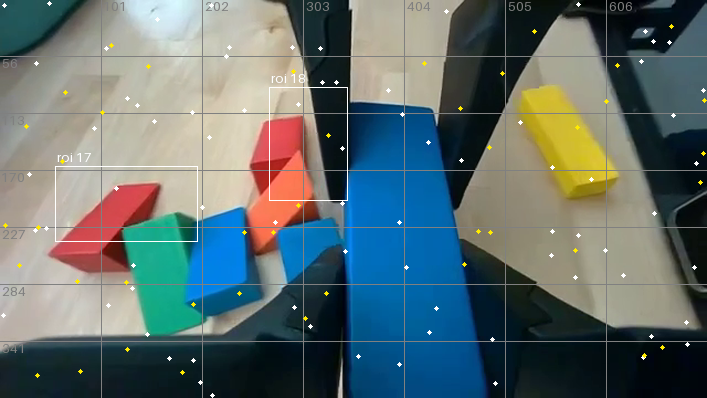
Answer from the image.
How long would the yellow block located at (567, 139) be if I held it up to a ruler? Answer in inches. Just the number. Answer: 3.0
